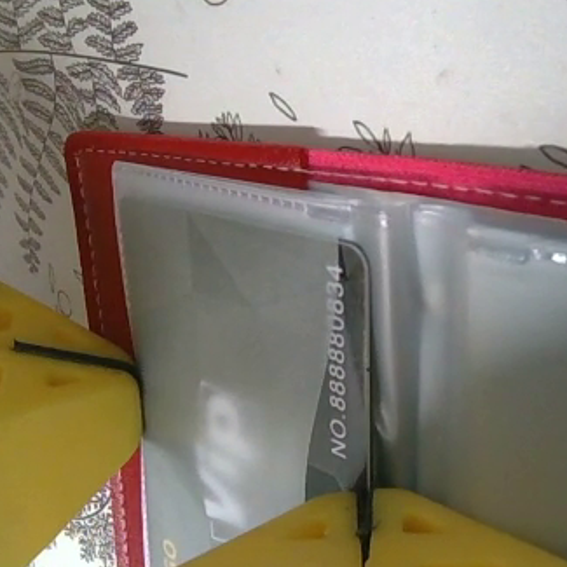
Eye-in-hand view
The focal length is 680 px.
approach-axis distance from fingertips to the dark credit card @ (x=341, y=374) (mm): 8
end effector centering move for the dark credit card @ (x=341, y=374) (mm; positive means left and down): (3, -20)
